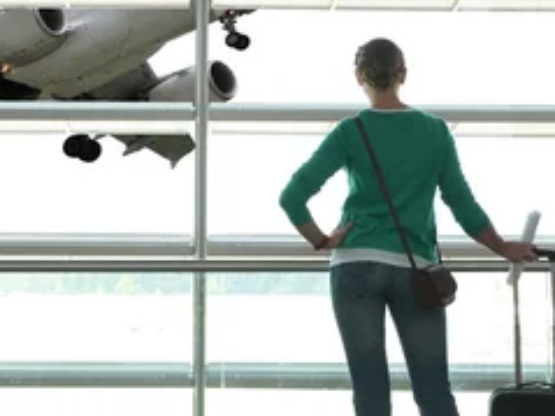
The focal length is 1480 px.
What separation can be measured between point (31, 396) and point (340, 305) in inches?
35.1

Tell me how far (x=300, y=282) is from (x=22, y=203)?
18878mm

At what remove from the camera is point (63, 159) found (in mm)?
24229

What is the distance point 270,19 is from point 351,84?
555cm

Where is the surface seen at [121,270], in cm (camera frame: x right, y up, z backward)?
(-38, -16, -365)

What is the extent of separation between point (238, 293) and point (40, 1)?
3128 millimetres

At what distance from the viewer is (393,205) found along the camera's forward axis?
3.08 metres

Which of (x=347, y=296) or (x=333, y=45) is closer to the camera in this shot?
(x=347, y=296)

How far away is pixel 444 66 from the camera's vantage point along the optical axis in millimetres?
13055

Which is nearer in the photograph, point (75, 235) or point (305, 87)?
point (75, 235)

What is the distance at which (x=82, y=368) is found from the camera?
3604mm

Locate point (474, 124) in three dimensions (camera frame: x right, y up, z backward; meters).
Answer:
(0.84, 0.36, -6.41)

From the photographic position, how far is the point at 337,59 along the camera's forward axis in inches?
620

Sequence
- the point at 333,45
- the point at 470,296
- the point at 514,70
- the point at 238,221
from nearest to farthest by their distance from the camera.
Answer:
the point at 470,296, the point at 238,221, the point at 514,70, the point at 333,45

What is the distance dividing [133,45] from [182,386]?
12.5 metres

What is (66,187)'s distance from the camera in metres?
19.2

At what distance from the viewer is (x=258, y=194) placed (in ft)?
29.1

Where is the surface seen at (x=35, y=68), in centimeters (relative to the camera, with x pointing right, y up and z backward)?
(-265, 153, -1613)

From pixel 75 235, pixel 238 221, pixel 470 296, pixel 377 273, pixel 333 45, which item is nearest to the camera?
pixel 377 273

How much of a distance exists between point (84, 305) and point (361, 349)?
824 millimetres

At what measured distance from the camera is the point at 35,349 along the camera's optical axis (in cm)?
359

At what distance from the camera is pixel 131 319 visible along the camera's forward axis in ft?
12.0
